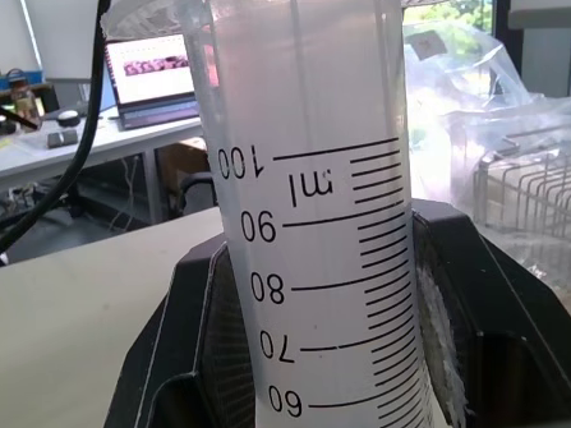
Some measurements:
<question>Quick one: depth of the syringe at column 321, row 230 in mm?</question>
<answer>about 74 mm</answer>
<question>From pixel column 259, row 155, how far is pixel column 258, row 83 in mm?</question>
<answer>about 10 mm</answer>
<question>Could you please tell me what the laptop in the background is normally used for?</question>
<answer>Computing and viewing information</answer>
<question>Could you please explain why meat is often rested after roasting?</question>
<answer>Resting helps the meat keep more of its juices when it is cut.</answer>
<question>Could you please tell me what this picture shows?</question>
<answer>A black gripper holds a translucent plastic cylinder with upside-down millilitre markings, in a room with desks and clear plastic bags in the background.</answer>
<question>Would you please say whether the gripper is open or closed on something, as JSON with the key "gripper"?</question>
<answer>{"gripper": "closed"}</answer>
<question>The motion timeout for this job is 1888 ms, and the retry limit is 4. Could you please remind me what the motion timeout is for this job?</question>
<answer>1888 ms</answer>
